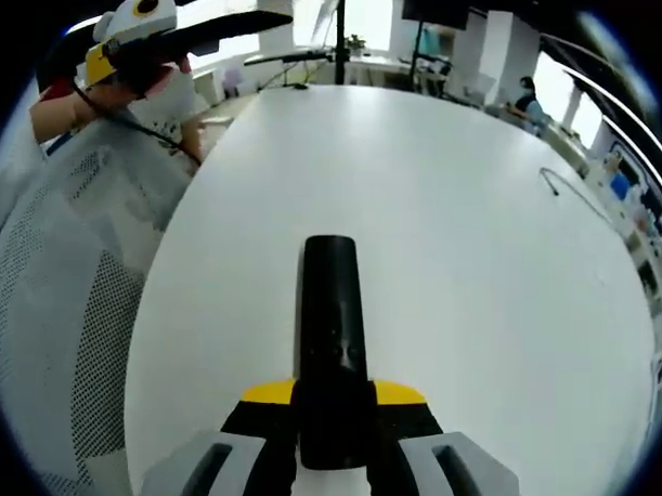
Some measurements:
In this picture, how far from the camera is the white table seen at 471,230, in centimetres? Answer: 19.6
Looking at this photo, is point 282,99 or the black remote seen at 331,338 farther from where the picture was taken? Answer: point 282,99
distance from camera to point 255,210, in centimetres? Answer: 20.3
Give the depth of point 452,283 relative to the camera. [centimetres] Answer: 15.9
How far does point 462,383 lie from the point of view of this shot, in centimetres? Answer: 11.2
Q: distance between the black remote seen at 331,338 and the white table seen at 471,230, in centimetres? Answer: 17.7
